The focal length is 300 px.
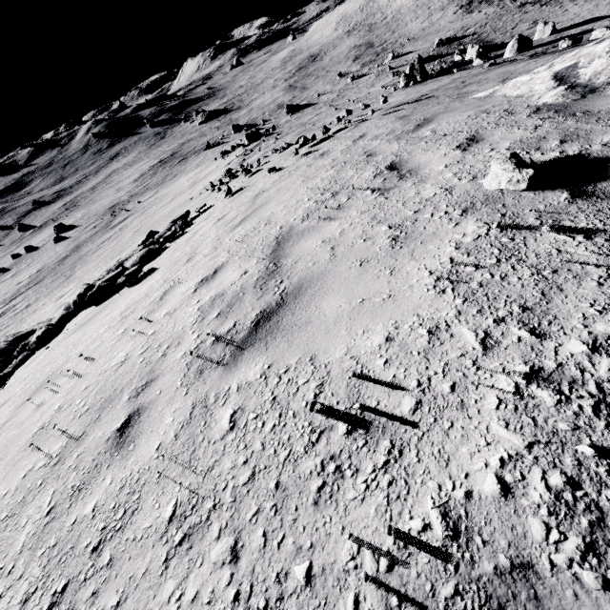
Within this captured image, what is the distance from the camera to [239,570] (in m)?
1.34

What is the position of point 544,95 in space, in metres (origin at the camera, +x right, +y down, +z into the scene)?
(3.77, -3.29, 4.80)

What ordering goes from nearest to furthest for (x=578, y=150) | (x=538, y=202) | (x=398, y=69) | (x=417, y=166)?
(x=538, y=202) → (x=578, y=150) → (x=417, y=166) → (x=398, y=69)

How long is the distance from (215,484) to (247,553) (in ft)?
1.43

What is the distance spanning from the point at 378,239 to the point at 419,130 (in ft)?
13.8

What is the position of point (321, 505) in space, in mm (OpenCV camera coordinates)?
(76, 913, 1389)

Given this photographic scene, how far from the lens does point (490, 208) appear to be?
2.71 m

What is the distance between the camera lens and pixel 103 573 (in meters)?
1.61

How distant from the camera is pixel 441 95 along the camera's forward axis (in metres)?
9.33

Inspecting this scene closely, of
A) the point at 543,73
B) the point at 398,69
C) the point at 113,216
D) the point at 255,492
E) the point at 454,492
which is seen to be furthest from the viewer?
the point at 398,69

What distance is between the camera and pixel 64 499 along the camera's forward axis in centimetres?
218

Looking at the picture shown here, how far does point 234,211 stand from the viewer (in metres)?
7.80

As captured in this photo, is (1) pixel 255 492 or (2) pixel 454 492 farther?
(1) pixel 255 492

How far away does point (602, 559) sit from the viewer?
0.92 m

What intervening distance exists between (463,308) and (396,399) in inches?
30.1

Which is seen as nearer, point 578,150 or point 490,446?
point 490,446

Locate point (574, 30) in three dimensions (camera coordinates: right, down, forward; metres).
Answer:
(21.16, -21.61, 23.97)

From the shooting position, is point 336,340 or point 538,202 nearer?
point 336,340

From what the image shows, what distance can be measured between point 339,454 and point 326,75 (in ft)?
234

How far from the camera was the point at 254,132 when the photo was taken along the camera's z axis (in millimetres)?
33719

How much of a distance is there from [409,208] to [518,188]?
0.99 m

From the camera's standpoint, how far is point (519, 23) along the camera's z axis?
34.7 meters

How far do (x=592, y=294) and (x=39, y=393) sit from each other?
19.7 feet
